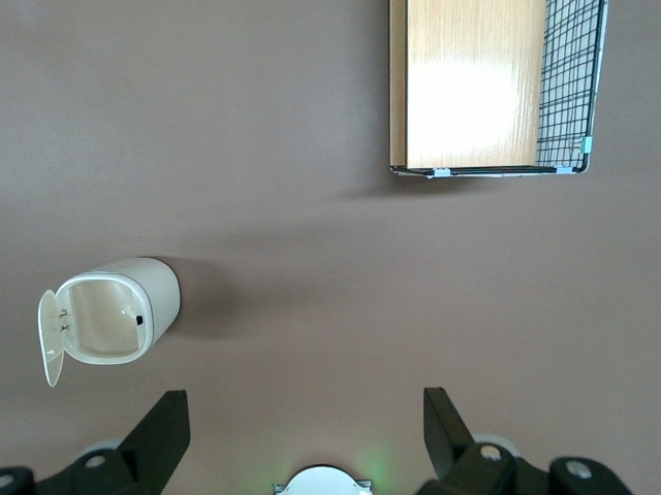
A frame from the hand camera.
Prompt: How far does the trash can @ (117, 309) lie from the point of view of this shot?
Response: Somewhere near 61.2 cm.

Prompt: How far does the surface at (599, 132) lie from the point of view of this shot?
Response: Somewhere near 62.2 cm.

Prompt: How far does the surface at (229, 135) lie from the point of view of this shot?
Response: Somewhere near 62.4 cm.

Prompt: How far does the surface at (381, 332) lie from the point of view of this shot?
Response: Somewhere near 69.1 cm.

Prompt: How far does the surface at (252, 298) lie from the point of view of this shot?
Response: Somewhere near 67.8 cm.

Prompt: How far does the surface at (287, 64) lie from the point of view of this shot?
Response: Somewhere near 60.2 cm.

